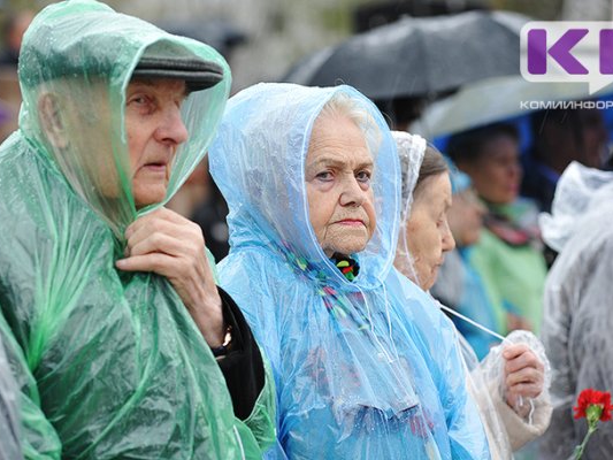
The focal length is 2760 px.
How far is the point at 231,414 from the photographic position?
5445mm

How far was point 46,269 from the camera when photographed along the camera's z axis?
515 cm

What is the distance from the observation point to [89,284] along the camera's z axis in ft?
17.1

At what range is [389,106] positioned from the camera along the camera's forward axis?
14431 millimetres

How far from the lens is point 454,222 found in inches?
518

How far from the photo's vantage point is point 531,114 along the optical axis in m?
15.3

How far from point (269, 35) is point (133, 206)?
21886 millimetres

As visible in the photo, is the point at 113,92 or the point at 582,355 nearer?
the point at 113,92

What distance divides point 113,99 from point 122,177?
19cm

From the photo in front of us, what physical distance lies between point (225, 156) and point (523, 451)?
3365mm

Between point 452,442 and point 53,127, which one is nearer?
point 53,127

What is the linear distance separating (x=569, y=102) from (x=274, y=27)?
594 inches

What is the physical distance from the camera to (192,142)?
5941mm

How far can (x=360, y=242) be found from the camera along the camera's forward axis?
6.90m

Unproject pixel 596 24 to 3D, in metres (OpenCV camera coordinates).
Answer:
(1.21, -0.86, 11.50)

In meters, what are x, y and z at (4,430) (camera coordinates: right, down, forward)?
(-0.52, 0.35, 4.74)

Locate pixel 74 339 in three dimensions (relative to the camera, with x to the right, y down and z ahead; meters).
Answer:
(-0.43, 0.20, 5.11)

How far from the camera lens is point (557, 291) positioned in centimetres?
981

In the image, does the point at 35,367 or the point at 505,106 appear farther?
the point at 505,106

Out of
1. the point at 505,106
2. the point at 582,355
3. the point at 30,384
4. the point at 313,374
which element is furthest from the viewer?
the point at 505,106

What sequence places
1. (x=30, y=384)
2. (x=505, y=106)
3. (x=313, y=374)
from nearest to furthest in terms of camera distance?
(x=30, y=384) → (x=313, y=374) → (x=505, y=106)

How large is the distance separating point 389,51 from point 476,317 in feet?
8.41

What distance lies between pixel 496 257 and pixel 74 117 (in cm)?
882
